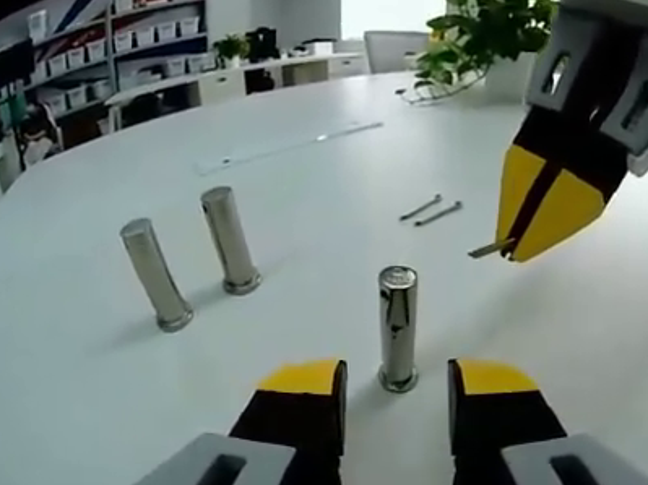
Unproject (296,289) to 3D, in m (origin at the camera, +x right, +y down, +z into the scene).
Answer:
(-0.018, 0.029, 0.212)

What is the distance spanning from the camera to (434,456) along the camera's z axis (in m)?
0.113

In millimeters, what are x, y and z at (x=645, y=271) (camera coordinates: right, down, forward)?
(226, 29, 165)

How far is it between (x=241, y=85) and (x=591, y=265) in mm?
2963

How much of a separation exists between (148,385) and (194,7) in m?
5.680

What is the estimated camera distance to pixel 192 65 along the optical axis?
4.385 meters

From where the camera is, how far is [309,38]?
14.873 feet

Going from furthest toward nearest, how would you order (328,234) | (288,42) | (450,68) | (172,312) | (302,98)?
(288,42)
(302,98)
(450,68)
(328,234)
(172,312)

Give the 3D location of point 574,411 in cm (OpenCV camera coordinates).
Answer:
(10.6, 8.1, 11.0)

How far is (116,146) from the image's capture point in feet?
2.096

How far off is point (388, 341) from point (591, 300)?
13.9 centimetres

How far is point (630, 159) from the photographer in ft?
0.296

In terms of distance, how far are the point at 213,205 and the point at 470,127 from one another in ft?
1.484

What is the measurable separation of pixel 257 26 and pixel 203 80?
3.043 m

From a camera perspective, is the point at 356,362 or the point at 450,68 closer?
the point at 356,362

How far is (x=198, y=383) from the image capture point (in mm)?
157

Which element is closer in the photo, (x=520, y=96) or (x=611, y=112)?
(x=611, y=112)

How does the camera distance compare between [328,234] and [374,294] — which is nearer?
[374,294]

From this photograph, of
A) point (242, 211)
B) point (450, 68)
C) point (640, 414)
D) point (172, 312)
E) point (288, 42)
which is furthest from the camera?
point (288, 42)

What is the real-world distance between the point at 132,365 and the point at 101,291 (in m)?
0.091

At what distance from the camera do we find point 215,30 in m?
4.408

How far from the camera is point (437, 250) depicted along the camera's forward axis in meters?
0.229

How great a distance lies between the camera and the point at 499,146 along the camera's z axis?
400mm
